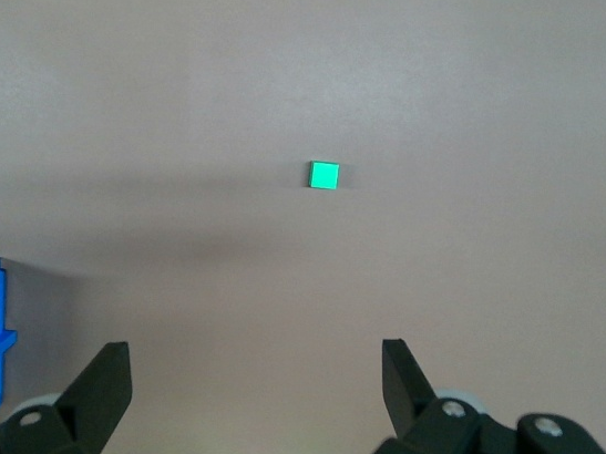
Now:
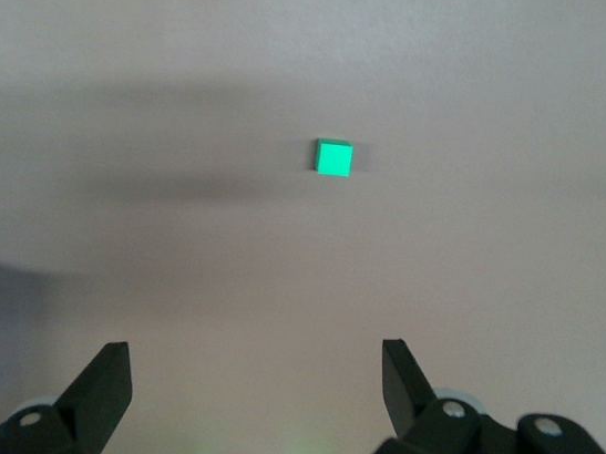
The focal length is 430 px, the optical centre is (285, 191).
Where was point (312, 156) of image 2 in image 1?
[307, 175]
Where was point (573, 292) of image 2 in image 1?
[533, 295]
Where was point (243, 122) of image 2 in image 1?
[251, 147]
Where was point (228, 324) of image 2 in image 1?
[234, 325]
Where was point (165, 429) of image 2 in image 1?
[173, 430]
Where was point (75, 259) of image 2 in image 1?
[105, 264]
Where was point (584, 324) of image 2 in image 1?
[547, 326]
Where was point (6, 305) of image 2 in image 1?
[40, 306]
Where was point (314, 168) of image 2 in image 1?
[307, 184]
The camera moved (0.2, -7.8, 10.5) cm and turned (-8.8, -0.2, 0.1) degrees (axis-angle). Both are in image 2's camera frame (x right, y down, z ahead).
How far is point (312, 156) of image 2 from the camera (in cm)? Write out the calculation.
In image 1: (307, 175)
Lens distortion: small
Without the rotation = (307, 175) rotated by (8.8, 0.2, -0.1) degrees = (309, 108)
Parallax in y = 108 - 156 = -48 px
Pixels from centre = 108 - 191 = -83 px
Depth = (focal length · move down - pixels from centre · move ahead) / parallax = (430 · (-7.8) - (-83) · 10.5) / (-48) = (-3354 - (-871.5)) / (-48) = -2482.5 / (-48) = 51.7 cm
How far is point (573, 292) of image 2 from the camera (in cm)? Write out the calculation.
In image 1: (533, 295)
Lens distortion: small
Without the rotation = (533, 295) rotated by (8.8, 0.2, -0.1) degrees = (529, 227)
Parallax in y = 227 - 292 = -65 px
Pixels from centre = 227 - 191 = 36 px
Depth = (focal length · move down - pixels from centre · move ahead) / parallax = (430 · (-7.8) - 36 · 10.5) / (-65) = (-3354 - 378) / (-65) = -3732 / (-65) = 57.4 cm
